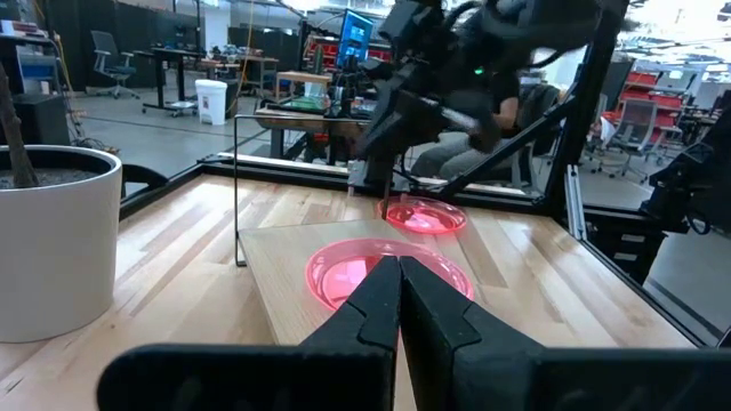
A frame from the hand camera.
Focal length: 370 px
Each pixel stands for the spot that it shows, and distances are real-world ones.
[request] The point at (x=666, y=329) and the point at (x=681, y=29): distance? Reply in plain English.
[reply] The point at (x=666, y=329) and the point at (x=681, y=29) sit about 532.0 cm from each other.
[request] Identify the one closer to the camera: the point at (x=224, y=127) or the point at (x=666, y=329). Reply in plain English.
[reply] Out of the point at (x=224, y=127) and the point at (x=666, y=329), closest to the camera is the point at (x=666, y=329).
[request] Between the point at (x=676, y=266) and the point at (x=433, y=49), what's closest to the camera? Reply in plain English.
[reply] Between the point at (x=676, y=266) and the point at (x=433, y=49), the one closer to the camera is the point at (x=433, y=49).
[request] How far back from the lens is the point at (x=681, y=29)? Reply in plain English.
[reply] In this image, the depth of the point at (x=681, y=29) is roughly 412.5 cm.
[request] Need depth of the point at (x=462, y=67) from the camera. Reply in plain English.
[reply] The point at (x=462, y=67) has a depth from the camera of 34.6 cm.
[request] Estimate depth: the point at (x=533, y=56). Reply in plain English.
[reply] The image puts the point at (x=533, y=56) at a depth of 31.5 cm.
